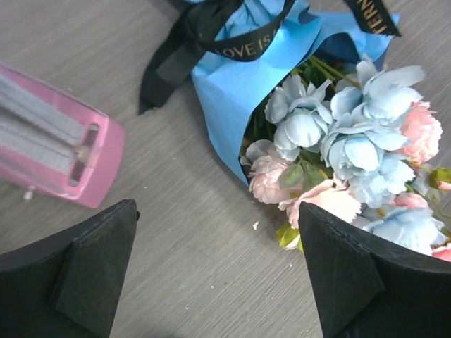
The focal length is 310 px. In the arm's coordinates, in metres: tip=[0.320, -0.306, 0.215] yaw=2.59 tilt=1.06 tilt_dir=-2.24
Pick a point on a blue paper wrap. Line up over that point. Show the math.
Blue paper wrap: at (235, 84)
Going straight down, the gripper lands at: (183, 216)
Offset right in the image ~ 0.033 m
Offset up in the image ~ 0.107 m
Image right, in the arm's axes = (cos(yaw), sin(yaw)) = (cos(2.59), sin(2.59)) = (-0.852, 0.524)
Image up, in the arm's axes = (-sin(yaw), cos(yaw)) = (-0.524, -0.852)
Move = offset right * image right + offset up * image up = 0.033 * (-0.852, 0.524) + 0.107 * (-0.524, -0.852) = (-0.084, -0.074) m
Target = tip + move = (0.320, -0.306) + (-0.084, -0.074) = (0.236, -0.380) m
Length of the move = sqrt((-0.084)**2 + (-0.074)**2) = 0.112 m
Already lined up (within 0.02 m)? 0.112 >= 0.02, so no
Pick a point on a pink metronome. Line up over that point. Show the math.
Pink metronome: at (5, 123)
Going straight down, the gripper lands at: (183, 216)
Offset right in the image ~ -0.106 m
Offset up in the image ~ 0.043 m
Image right, in the arm's axes = (cos(yaw), sin(yaw)) = (cos(2.59), sin(2.59)) = (-0.852, 0.524)
Image up, in the arm's axes = (-sin(yaw), cos(yaw)) = (-0.524, -0.852)
Move = offset right * image right + offset up * image up = -0.106 * (-0.852, 0.524) + 0.043 * (-0.524, -0.852) = (0.068, -0.092) m
Target = tip + move = (0.320, -0.306) + (0.068, -0.092) = (0.388, -0.398) m
Length of the move = sqrt(0.068**2 + (-0.092)**2) = 0.114 m
Already lined up (within 0.02 m)? 0.114 >= 0.02, so no
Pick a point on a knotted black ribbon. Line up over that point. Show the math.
Knotted black ribbon: at (189, 41)
Going straight down, the gripper lands at: (183, 216)
Offset right in the image ~ -0.004 m
Offset up in the image ~ 0.159 m
Image right, in the arm's axes = (cos(yaw), sin(yaw)) = (cos(2.59), sin(2.59)) = (-0.852, 0.524)
Image up, in the arm's axes = (-sin(yaw), cos(yaw)) = (-0.524, -0.852)
Move = offset right * image right + offset up * image up = -0.004 * (-0.852, 0.524) + 0.159 * (-0.524, -0.852) = (-0.080, -0.138) m
Target = tip + move = (0.320, -0.306) + (-0.080, -0.138) = (0.240, -0.444) m
Length of the move = sqrt((-0.080)**2 + (-0.138)**2) = 0.160 m
Already lined up (within 0.02 m)? 0.160 >= 0.02, so no
